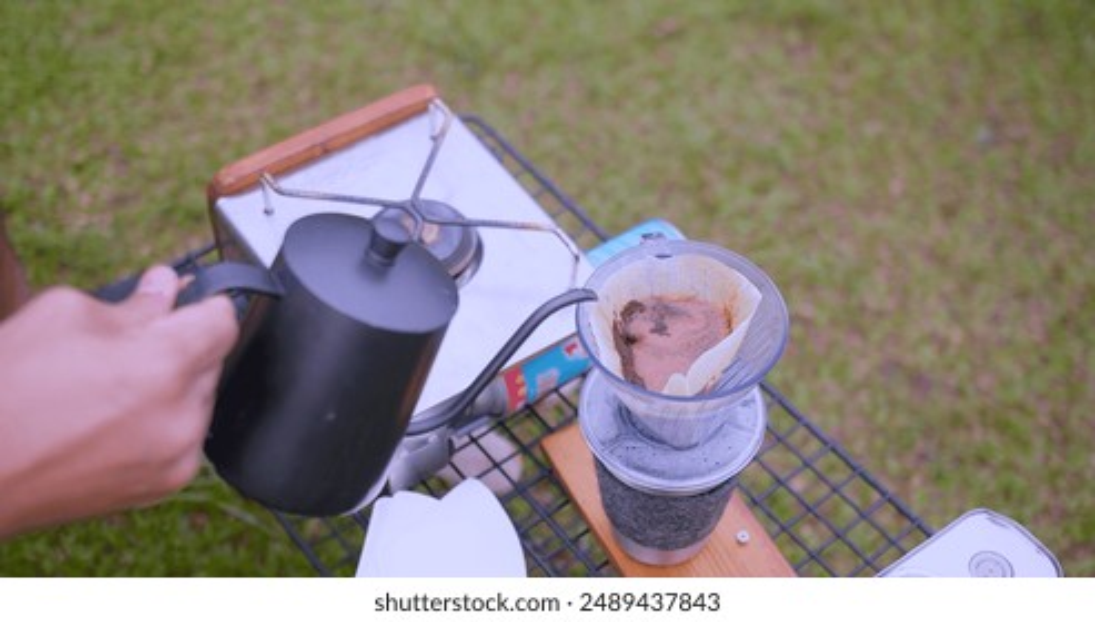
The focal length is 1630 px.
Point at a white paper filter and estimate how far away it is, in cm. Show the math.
Location: (678, 285)
Opposite edges: (596, 307), (751, 316)
Size in the image = √((751 - 596)² + (316 - 307)²) = 155 px
True size ≈ 7.6 cm
Distance from the camera = focal length × true size / size in the image = 1630 × 7.6 / 155 = 79.9 cm
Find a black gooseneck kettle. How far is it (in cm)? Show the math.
Location: (336, 360)
Opposite edges: (243, 494), (416, 245)
Size in the image = √((416 - 243)² + (494 - 245)²) = 303 px
True size ≈ 13.2 cm
Distance from the camera = focal length × true size / size in the image = 1630 × 13.2 / 303 = 71.0 cm
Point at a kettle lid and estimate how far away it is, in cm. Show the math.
Location: (369, 272)
Opposite edges: (285, 234), (454, 312)
Size in the image = √((454 - 285)² + (312 - 234)²) = 186 px
True size ≈ 8.0 cm
Distance from the camera = focal length × true size / size in the image = 1630 × 8.0 / 186 = 70.1 cm
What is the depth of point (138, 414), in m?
0.671
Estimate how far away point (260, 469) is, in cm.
73.2
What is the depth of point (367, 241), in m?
0.714
